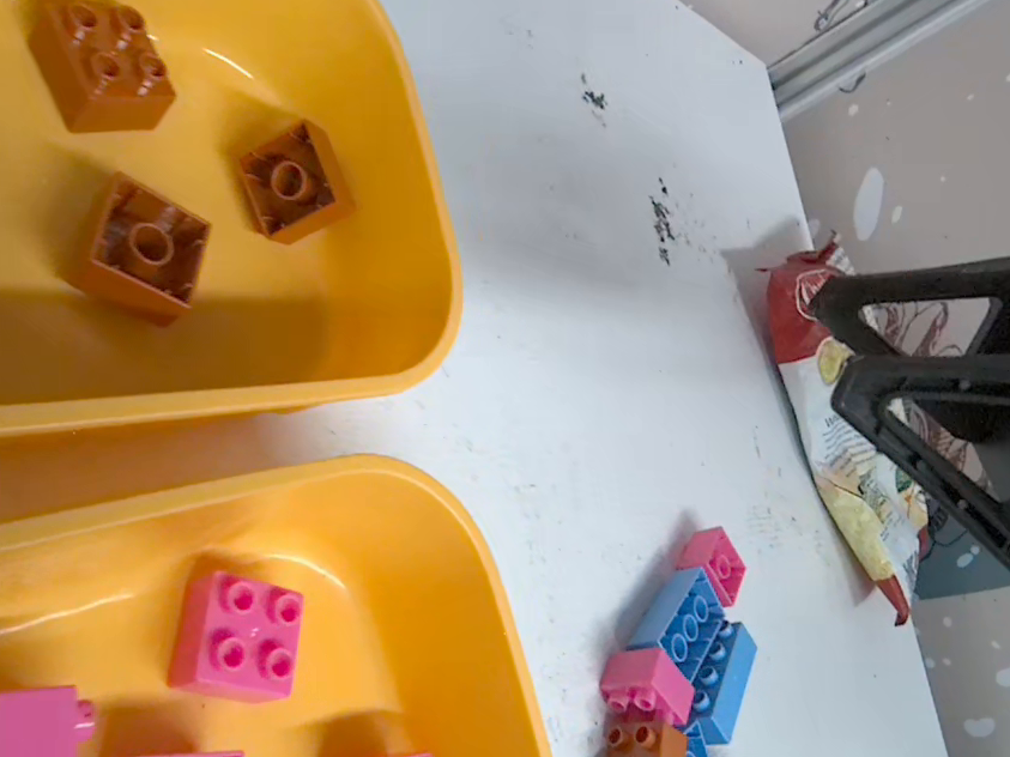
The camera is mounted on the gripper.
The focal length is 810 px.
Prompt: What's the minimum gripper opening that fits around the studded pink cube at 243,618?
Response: Somewhere near 3.4 cm.

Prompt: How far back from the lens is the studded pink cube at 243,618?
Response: About 24.8 cm.

